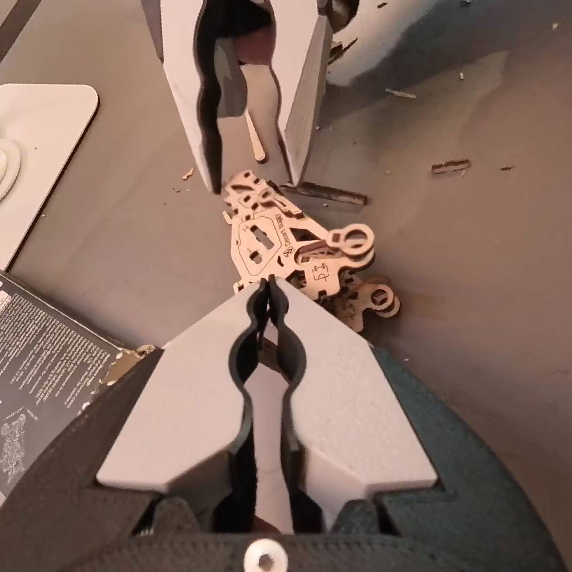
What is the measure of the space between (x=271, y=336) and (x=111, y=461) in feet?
0.446

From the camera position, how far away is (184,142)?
0.911ft

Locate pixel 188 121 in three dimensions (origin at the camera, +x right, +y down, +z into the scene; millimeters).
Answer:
(-49, -79, 180)

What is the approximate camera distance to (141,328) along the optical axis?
22.0cm

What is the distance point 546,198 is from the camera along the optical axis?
0.193 metres

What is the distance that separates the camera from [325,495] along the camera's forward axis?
2.61 inches

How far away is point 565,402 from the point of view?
154 millimetres

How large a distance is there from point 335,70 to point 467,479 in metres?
0.276

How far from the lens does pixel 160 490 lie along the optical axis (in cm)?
5.8

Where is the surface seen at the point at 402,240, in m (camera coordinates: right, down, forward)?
(0.063, -0.023, 0.203)

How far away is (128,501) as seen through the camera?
5.6 cm

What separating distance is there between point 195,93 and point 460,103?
0.158 meters

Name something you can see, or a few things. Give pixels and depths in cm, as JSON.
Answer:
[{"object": "light wooden model", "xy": [271, 244], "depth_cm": 17.0}]

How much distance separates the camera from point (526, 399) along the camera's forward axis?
15.8 cm
